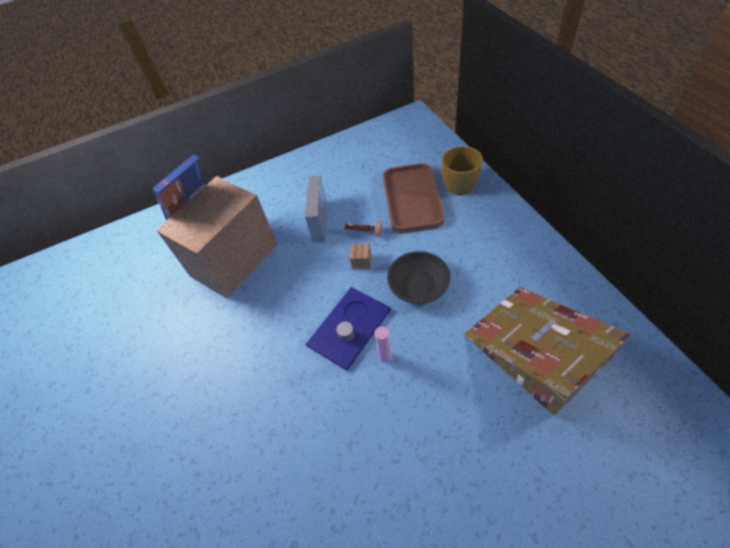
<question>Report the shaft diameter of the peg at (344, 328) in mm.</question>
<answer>24 mm</answer>
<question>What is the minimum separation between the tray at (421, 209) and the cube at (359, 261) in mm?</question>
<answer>66 mm</answer>
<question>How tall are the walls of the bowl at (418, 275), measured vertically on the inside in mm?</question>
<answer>23 mm</answer>
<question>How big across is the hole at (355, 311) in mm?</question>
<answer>40 mm</answer>
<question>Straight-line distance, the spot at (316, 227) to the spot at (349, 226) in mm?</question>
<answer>62 mm</answer>
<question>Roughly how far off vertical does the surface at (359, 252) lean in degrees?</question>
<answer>90°</answer>
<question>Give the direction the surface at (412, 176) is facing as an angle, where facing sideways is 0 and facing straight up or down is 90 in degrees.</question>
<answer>90°</answer>
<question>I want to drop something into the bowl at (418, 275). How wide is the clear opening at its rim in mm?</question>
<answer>94 mm</answer>
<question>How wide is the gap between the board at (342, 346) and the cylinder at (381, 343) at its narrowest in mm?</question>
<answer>27 mm</answer>
